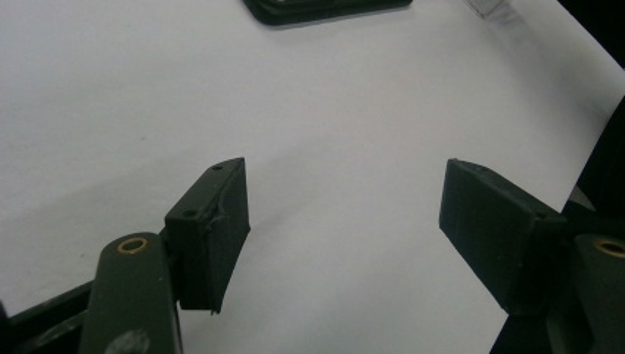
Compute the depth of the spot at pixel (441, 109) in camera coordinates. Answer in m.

Somewhere near 0.242 m.

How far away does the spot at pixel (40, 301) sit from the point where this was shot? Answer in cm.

That's 10.7 cm.

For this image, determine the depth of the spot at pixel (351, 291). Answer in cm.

Somewhere near 15.4 cm.

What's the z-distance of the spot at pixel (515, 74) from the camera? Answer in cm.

Around 31.2 cm.

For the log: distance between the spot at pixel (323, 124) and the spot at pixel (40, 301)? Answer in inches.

They're about 5.8 in apart.

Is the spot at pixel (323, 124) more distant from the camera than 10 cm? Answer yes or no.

yes

